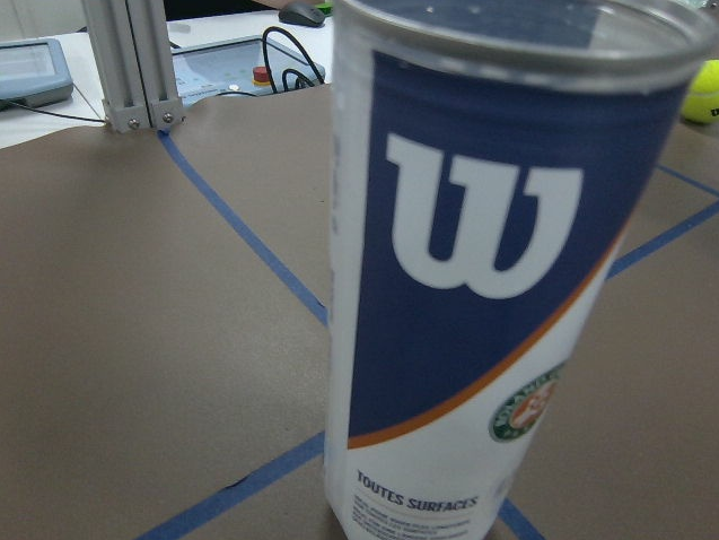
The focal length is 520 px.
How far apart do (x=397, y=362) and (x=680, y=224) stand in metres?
0.410

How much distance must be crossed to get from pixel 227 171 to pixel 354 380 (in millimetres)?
355

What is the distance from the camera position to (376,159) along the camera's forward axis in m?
0.103

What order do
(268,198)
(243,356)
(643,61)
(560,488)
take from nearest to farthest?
(643,61) → (560,488) → (243,356) → (268,198)

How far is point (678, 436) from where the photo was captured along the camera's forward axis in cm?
27.8

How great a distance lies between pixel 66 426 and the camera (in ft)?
0.860

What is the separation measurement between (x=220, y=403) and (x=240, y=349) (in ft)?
0.126

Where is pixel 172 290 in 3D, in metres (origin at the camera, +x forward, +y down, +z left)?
(0.342, 0.014, 0.122)

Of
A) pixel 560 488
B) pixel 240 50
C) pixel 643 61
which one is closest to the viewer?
pixel 643 61

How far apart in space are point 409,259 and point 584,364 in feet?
0.803

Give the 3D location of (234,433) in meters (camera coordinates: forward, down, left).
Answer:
(0.265, 0.083, 0.063)

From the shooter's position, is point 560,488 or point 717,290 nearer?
point 560,488

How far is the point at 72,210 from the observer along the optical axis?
403mm

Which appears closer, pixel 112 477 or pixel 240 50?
pixel 112 477

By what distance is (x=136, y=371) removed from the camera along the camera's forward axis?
29.1 cm

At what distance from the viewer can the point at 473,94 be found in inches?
3.36

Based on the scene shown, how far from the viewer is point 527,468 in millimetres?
259

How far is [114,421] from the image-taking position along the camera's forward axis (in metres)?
0.266

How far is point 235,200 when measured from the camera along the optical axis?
428 mm

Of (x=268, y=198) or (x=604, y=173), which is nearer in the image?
(x=604, y=173)

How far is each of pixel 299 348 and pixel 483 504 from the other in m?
0.157

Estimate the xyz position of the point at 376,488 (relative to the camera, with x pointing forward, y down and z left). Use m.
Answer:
(0.174, 0.073, -0.006)
